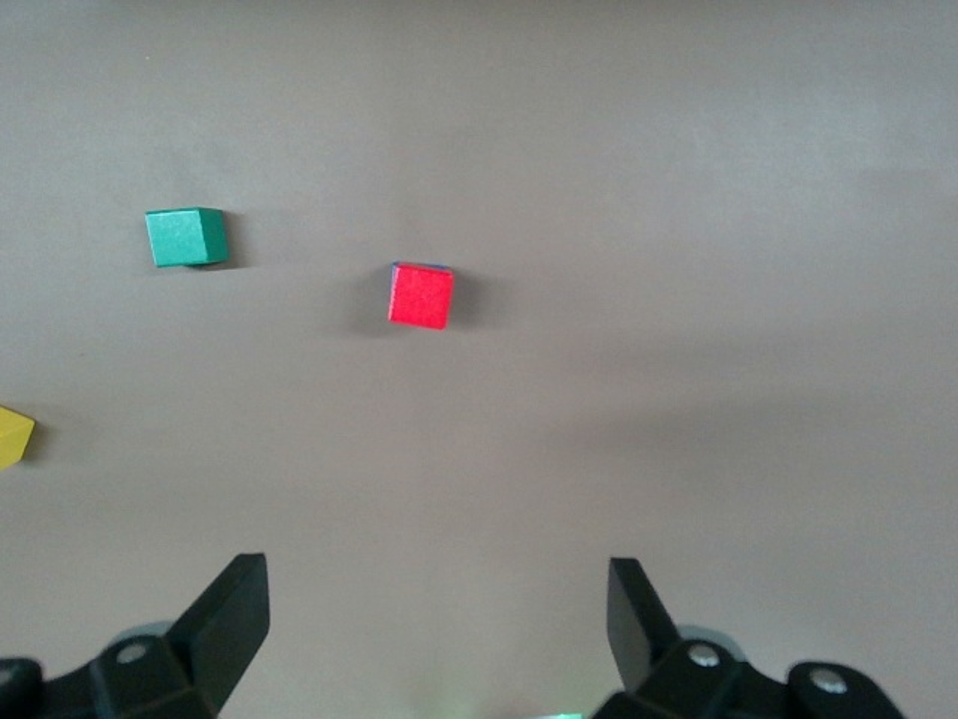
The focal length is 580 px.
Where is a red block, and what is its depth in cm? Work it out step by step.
Pixel: (421, 298)
Opposite edges: (418, 326), (423, 266)
Size in pixels = sqrt((423 - 418)^2 + (326 - 266)^2) = 60 px
Actual size ≈ 5.5 cm
Distance from the camera = focal length * actual size / size in pixels = 580 * 5.5 / 60 = 53.2 cm
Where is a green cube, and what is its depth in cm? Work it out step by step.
Pixel: (187, 235)
Opposite edges: (184, 208), (189, 264)
Size in pixels = sqrt((189 - 184)^2 + (264 - 208)^2) = 56 px
Actual size ≈ 5.0 cm
Distance from the camera = focal length * actual size / size in pixels = 580 * 5.0 / 56 = 51.8 cm
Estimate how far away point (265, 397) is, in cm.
60.5
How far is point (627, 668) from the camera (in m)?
0.129
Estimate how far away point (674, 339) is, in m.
0.617
